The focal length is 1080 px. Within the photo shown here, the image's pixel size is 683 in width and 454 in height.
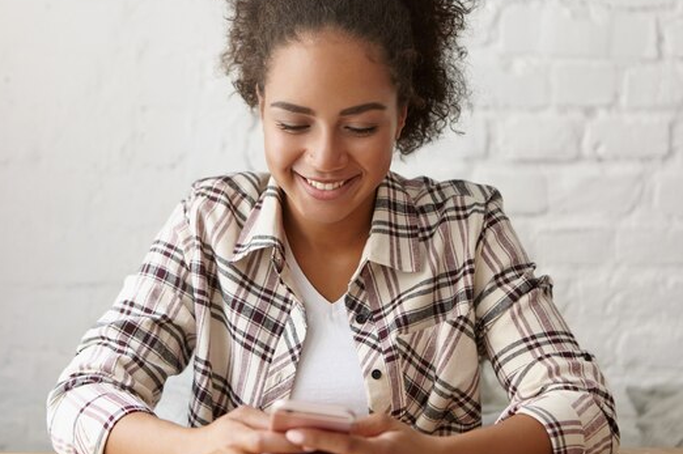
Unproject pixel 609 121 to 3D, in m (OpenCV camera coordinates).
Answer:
(0.51, -0.20, 2.06)

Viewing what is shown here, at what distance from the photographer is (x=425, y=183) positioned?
5.37ft

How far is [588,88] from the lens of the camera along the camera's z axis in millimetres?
2063

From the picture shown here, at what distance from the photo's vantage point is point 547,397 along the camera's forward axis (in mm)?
1327

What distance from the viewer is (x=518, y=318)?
145 centimetres

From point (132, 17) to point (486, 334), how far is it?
0.97 meters

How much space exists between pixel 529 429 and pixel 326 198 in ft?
1.30

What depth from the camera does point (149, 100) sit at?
2031mm

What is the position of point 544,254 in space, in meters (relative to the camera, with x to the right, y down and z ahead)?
(0.39, 0.05, 2.06)

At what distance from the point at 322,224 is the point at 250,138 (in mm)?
553

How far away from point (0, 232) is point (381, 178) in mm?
920

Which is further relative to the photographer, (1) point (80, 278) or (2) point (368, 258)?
(1) point (80, 278)

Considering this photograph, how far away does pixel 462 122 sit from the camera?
6.67 feet

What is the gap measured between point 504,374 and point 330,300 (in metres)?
0.26

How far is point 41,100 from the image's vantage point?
2.02 meters

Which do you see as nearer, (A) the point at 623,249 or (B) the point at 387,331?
(B) the point at 387,331

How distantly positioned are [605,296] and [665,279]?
12 cm

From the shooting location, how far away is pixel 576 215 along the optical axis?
2.06 m

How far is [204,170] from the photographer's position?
2.05 metres

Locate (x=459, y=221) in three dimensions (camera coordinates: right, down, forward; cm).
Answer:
(17, -1, 154)
